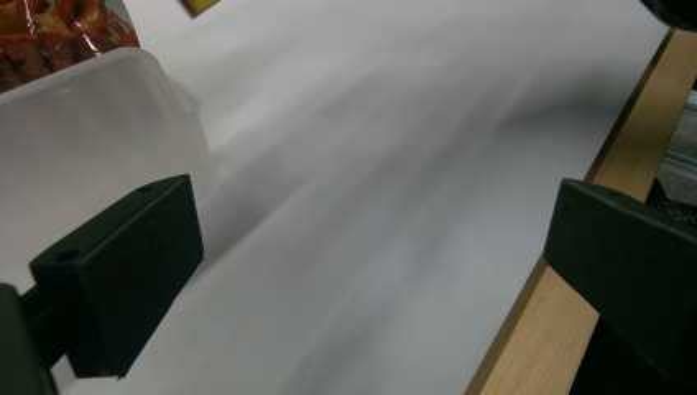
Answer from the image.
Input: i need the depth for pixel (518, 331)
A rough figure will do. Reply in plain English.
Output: 15 cm or so.
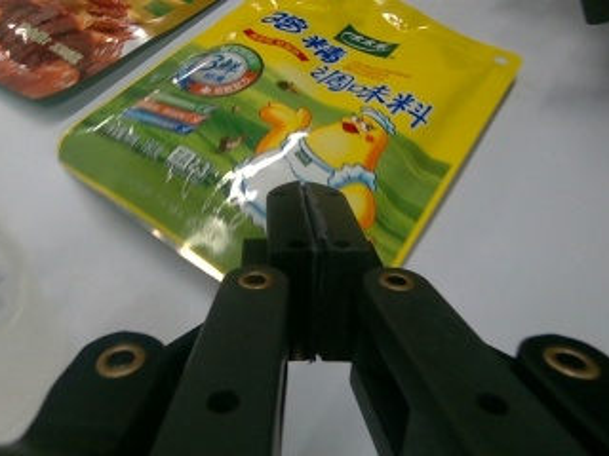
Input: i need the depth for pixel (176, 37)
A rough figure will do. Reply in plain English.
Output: 24 cm or so.
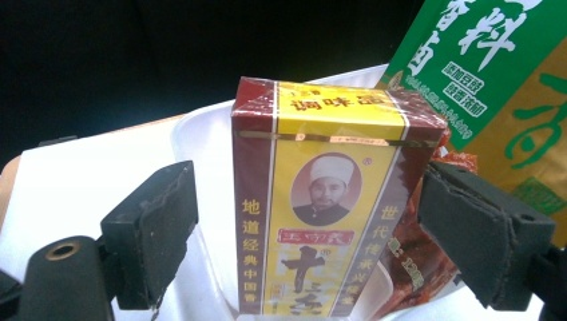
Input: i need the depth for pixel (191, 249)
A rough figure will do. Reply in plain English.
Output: 21 cm or so.
